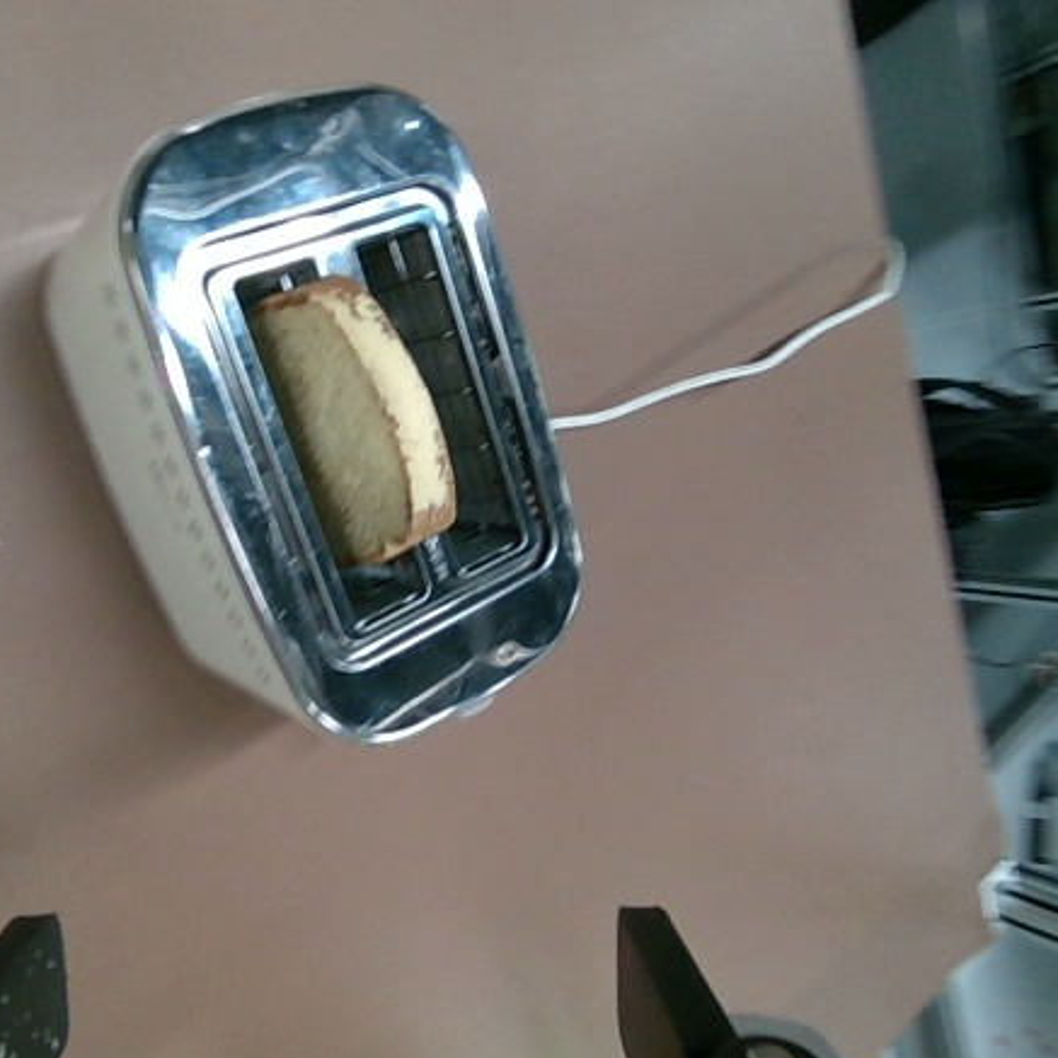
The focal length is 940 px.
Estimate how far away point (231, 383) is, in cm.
33.4
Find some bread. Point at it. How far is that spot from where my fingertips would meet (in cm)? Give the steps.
Where the fingertips would meet: pixel (343, 926), depth ≈ 16.4 cm
Bread: pixel (359, 451), depth ≈ 33.9 cm
Ahead = object depth - fingertip depth = 33.9 - 16.4 = 17.5 cm
Right of the fingertips ≈ -0.6 cm
Down from the fingertips ≈ -10.8 cm
Total distance = sqrt(ahead^2 + right^2 + down^2) = sqrt(17.5^2 + (-0.6)^2 + (-10.8)^2) = 20.6 cm
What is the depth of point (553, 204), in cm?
61.2
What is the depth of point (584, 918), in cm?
68.6
